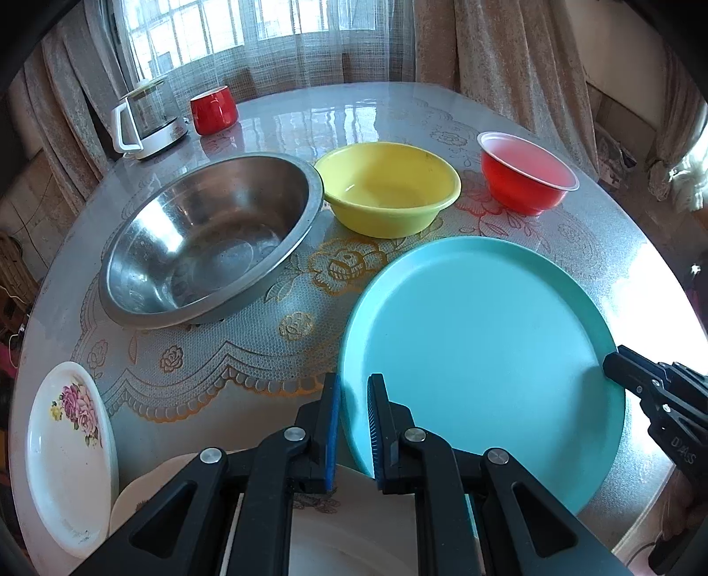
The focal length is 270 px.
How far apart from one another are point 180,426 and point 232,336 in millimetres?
69

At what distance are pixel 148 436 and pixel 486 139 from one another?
391 millimetres

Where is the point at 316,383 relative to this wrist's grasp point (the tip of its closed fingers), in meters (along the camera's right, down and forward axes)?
(-0.020, 0.006, 0.016)

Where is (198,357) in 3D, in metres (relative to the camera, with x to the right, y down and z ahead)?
(-0.100, 0.031, 0.156)

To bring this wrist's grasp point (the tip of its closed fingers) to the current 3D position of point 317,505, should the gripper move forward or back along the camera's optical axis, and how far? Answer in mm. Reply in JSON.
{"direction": "back", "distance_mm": 43}

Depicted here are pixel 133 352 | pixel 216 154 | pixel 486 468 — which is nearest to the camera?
pixel 486 468

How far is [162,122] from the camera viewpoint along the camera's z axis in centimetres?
36.2

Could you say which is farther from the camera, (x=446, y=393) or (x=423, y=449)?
(x=446, y=393)

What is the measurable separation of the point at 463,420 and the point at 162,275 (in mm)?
240

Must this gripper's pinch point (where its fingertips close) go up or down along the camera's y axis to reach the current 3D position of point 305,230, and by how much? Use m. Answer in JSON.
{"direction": "up", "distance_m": 0.076}

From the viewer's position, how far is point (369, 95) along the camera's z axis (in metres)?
0.47

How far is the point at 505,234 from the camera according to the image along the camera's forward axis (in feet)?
0.68

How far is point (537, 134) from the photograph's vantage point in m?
0.67

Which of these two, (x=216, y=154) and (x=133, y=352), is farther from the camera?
(x=216, y=154)

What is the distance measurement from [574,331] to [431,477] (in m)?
0.17

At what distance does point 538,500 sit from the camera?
4.4cm

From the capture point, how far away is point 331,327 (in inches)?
6.51

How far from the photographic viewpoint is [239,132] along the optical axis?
37.6 cm

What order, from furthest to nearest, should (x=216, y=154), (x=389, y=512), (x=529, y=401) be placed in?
1. (x=216, y=154)
2. (x=529, y=401)
3. (x=389, y=512)

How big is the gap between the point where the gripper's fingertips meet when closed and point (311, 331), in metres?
0.05

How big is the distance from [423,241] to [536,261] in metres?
0.09

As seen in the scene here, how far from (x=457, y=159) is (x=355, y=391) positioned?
0.30m

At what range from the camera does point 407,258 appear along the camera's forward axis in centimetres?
17.3

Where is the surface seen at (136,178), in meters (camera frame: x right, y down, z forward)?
(-0.396, -0.240, 0.338)

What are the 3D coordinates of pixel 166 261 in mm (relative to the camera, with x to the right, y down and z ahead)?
(-159, -41, 190)

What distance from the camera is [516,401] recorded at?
5.15 inches
